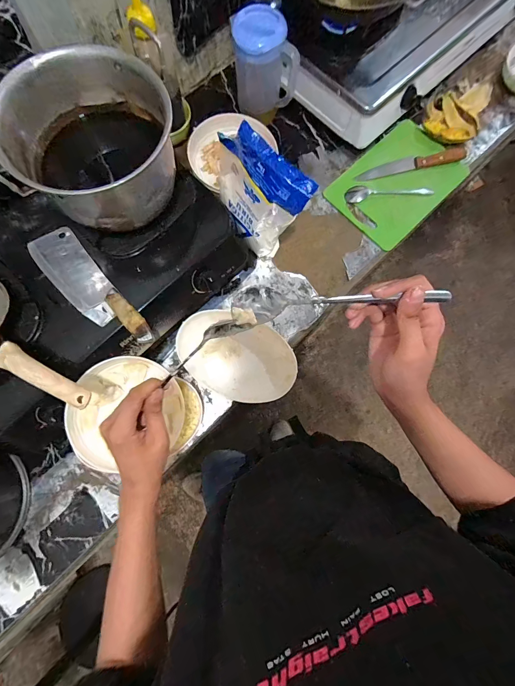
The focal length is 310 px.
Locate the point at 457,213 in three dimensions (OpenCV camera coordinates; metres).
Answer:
(1.114, -0.724, 1.744)

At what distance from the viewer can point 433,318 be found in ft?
0.960

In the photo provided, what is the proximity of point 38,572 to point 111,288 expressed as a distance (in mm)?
522

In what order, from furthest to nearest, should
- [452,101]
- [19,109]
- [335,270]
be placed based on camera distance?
[452,101] > [335,270] > [19,109]

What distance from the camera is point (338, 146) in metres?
0.733

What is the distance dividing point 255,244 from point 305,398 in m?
0.923

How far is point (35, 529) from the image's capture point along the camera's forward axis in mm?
570

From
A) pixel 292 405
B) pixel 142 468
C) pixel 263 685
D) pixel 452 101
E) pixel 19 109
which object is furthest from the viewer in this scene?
pixel 292 405

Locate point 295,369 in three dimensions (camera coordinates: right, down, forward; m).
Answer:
(0.071, 0.050, 0.589)

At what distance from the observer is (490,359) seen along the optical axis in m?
1.531

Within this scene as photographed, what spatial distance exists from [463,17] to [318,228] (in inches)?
22.36

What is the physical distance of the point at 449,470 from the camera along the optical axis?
0.340 meters

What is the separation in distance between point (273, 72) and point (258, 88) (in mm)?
69

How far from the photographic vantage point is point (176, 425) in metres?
0.566

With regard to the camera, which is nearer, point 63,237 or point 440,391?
point 63,237

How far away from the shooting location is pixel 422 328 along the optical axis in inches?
11.59

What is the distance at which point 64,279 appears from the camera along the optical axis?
21.61 inches

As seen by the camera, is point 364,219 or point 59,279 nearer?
point 59,279

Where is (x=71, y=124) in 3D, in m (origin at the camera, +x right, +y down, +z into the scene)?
(-0.314, -0.369, 0.526)

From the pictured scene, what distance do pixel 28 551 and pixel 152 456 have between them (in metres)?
0.446

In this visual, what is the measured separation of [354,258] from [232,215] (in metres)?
0.276

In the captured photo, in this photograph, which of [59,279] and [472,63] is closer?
[59,279]

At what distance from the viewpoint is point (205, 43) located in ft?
2.338
